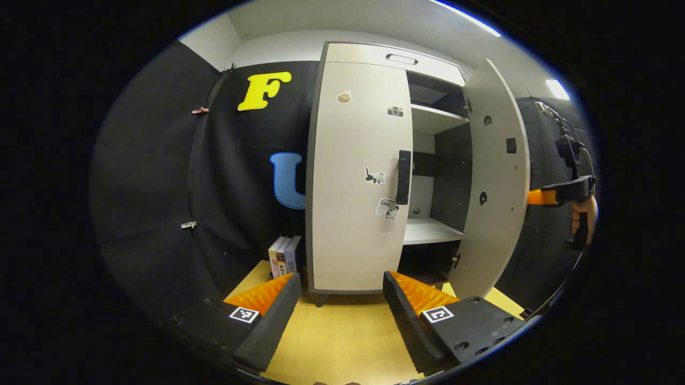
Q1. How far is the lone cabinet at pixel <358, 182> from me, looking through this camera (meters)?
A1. 0.424

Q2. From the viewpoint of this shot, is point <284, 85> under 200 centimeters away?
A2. Yes

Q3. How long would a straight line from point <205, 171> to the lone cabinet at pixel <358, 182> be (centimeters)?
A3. 87.0

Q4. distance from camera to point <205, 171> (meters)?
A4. 0.733

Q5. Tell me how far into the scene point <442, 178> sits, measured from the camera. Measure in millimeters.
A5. 649

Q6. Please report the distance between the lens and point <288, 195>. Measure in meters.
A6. 0.848

